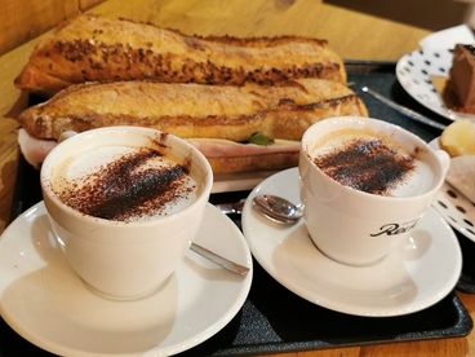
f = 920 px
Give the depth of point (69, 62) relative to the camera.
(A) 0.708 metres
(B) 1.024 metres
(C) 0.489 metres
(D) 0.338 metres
A
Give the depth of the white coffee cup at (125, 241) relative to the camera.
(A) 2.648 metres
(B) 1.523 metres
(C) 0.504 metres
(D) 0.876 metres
C
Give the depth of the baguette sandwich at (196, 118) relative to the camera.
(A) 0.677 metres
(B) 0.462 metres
A
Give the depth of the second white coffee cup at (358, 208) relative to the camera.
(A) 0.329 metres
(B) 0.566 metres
B
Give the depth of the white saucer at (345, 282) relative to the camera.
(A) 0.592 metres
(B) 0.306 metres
A
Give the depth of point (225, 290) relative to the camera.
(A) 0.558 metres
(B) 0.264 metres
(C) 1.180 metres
A
